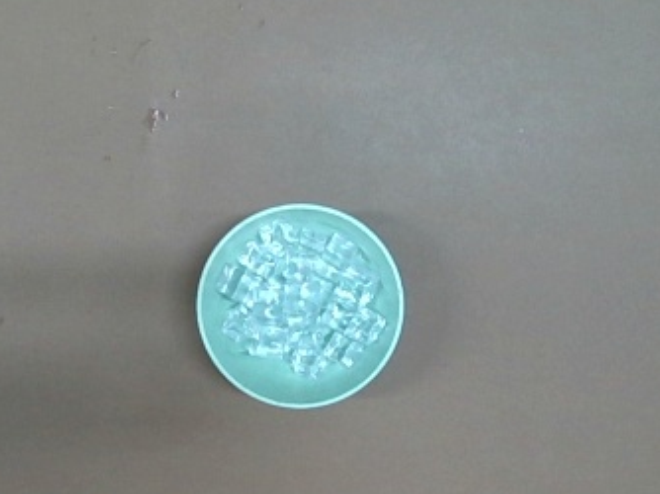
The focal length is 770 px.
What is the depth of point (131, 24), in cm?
50.7
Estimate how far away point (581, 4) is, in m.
0.497
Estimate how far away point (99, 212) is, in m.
0.535
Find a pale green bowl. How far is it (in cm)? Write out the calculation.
Pixel: (267, 380)
Opposite edges: (227, 379), (372, 234)
Span in pixels = √((372 - 227)² + (379 - 234)²) = 205 px
True span ≈ 13.4 cm
Distance from the camera = focal length × true span / span in pixels = 770 × 13.4 / 205 = 50.3 cm
